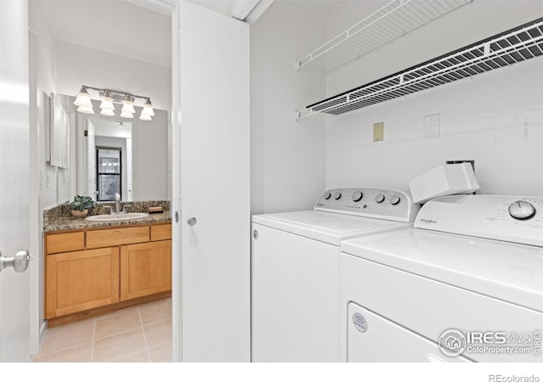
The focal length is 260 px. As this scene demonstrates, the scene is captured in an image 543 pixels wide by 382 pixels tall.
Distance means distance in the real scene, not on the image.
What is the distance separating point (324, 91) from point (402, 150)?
0.76 meters

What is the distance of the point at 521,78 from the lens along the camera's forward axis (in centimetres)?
108

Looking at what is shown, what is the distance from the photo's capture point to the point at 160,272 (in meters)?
2.60

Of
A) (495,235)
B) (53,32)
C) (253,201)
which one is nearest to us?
(495,235)

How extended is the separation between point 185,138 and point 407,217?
1164 mm

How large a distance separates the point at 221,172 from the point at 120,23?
6.52 feet

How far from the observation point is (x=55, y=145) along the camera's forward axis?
2250 millimetres

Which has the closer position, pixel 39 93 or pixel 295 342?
pixel 295 342

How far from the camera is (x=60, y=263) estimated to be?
212cm

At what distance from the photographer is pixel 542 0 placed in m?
1.03

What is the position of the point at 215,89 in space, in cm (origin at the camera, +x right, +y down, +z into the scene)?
(-30, -55, 140)

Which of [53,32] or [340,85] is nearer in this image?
[340,85]

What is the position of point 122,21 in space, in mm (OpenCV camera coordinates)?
(-1324, -1505, 2311)

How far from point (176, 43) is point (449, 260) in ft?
4.88

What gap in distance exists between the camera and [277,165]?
5.67ft

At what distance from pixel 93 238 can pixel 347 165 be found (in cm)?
219

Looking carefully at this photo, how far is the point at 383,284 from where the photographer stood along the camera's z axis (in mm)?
802

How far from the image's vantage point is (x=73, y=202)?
2547 millimetres

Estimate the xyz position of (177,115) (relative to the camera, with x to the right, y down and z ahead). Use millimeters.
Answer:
(-478, -383, 1325)

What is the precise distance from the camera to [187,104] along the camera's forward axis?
1.32 metres

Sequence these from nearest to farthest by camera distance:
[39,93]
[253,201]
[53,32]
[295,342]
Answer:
[295,342] → [253,201] → [39,93] → [53,32]

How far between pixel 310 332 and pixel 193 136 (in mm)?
1074

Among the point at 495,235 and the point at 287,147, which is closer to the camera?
the point at 495,235
